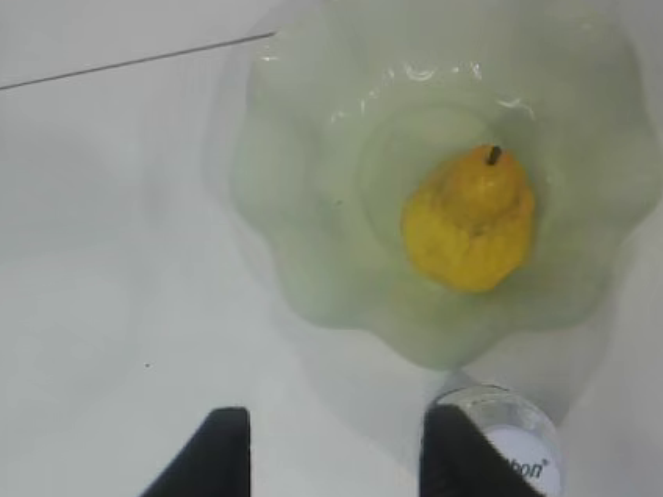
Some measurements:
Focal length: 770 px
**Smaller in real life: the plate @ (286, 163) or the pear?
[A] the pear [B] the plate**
A

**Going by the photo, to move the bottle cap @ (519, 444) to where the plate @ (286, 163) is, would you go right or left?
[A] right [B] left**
B

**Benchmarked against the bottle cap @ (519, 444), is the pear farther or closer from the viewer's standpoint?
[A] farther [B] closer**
A

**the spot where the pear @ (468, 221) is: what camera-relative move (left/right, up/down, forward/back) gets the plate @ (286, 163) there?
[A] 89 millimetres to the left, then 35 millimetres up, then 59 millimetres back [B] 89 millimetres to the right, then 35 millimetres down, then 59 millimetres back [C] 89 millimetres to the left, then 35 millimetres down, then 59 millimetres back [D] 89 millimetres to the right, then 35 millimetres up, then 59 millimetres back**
B

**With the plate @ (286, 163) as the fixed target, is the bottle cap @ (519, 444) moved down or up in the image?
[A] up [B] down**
A

